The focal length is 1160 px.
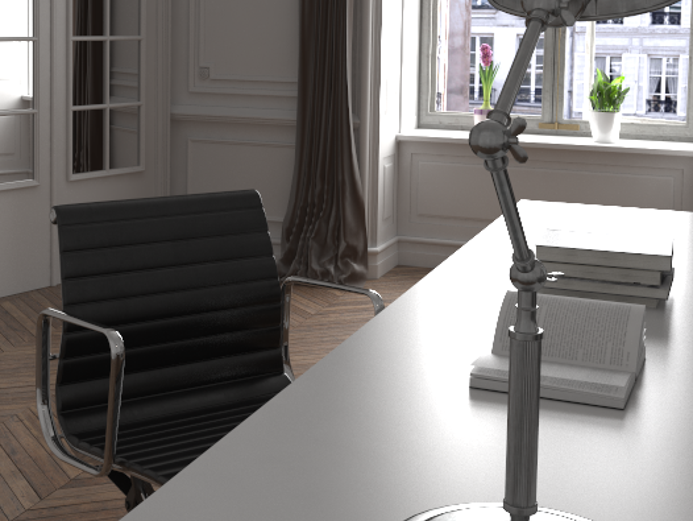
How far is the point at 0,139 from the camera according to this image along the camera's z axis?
5.13m

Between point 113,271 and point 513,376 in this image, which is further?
point 113,271

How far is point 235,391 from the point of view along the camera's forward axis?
96.7 inches

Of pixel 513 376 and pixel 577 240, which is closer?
pixel 513 376

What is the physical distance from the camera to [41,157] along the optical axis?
5337mm

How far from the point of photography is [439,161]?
19.8ft

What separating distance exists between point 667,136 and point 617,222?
2916mm

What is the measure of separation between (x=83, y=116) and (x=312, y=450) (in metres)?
4.28

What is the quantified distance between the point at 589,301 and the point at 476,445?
0.48 m

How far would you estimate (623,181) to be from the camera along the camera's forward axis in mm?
5769

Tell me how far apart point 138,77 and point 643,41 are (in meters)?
4.41

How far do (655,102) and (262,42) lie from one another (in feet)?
13.0

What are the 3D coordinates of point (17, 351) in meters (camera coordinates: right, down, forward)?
(-1.26, 0.35, 4.48)

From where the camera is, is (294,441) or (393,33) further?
(393,33)

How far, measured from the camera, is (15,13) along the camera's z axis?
5.08 m

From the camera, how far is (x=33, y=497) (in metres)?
3.19

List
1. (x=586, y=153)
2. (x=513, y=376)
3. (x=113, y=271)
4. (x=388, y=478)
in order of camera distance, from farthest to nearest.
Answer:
(x=586, y=153) → (x=113, y=271) → (x=388, y=478) → (x=513, y=376)

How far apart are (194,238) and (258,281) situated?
0.57 ft

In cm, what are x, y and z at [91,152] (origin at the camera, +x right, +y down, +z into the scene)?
(-124, -52, 560)

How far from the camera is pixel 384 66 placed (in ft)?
18.8

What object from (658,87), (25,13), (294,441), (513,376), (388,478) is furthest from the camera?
(658,87)

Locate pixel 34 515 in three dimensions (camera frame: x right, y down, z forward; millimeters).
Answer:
(-810, 655, 3085)

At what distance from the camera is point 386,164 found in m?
5.92
